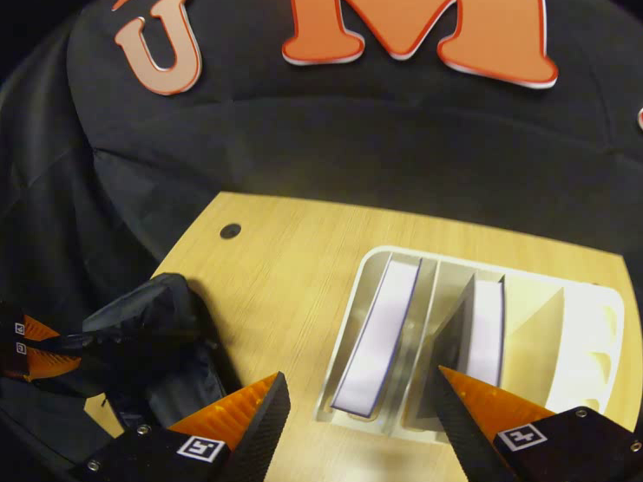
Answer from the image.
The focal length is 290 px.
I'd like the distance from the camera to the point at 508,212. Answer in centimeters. 46.5 centimeters.
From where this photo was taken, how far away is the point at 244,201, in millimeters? 758 millimeters.
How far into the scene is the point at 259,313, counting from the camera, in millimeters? 488 millimeters.
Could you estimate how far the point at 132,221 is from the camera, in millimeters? 859 millimeters.
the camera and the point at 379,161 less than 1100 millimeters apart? Yep.
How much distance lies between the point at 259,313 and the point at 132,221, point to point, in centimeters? 73.5 centimeters.
